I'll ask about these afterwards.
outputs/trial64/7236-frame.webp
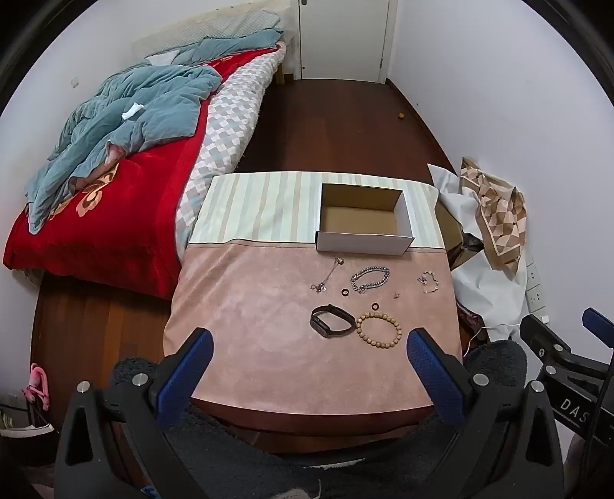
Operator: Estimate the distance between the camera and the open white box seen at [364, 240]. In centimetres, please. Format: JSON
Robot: {"answer_cm": 41.0}
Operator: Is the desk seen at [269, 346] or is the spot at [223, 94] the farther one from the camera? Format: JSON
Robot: {"answer": "spot at [223, 94]"}
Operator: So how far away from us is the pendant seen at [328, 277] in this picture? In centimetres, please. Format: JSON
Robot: {"answer_cm": 43.1}
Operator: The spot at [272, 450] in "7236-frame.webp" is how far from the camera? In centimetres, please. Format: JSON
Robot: {"answer_cm": 60.3}
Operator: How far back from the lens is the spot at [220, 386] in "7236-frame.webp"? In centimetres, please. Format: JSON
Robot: {"answer_cm": 33.8}
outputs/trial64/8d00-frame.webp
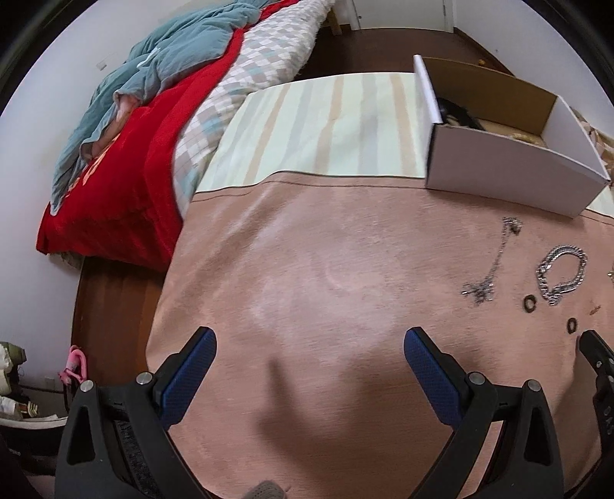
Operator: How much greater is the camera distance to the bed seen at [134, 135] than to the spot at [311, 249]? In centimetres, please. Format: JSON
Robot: {"answer_cm": 10.3}
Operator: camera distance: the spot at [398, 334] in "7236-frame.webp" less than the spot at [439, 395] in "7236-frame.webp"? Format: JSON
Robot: {"answer": false}
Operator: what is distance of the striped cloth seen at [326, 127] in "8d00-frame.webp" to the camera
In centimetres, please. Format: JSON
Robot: {"answer_cm": 21.7}
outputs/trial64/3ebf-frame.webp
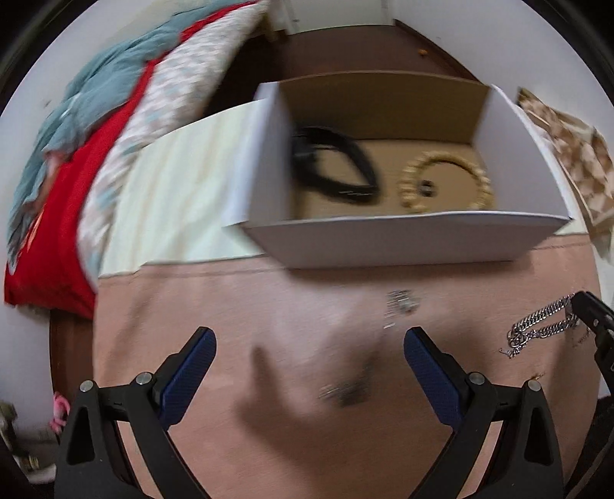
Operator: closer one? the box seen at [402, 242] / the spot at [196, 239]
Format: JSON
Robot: {"answer": "box seen at [402, 242]"}
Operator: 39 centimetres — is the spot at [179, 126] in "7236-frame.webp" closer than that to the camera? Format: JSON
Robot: {"answer": false}
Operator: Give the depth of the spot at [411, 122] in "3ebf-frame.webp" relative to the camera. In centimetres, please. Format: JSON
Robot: {"answer_cm": 15.3}
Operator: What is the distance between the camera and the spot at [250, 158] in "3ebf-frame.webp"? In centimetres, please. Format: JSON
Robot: {"answer_cm": 10.6}
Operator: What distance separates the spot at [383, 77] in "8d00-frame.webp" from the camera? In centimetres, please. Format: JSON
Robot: {"answer_cm": 23.3}
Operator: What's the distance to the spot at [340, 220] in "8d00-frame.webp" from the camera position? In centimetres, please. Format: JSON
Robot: {"answer_cm": 17.9}
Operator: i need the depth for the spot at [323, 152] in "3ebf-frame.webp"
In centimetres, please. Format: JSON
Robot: {"answer_cm": 18.0}
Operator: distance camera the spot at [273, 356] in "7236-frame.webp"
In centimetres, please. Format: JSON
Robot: {"answer_cm": 36.7}
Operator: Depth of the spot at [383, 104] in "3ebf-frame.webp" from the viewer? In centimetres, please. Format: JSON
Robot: {"answer_cm": 14.1}
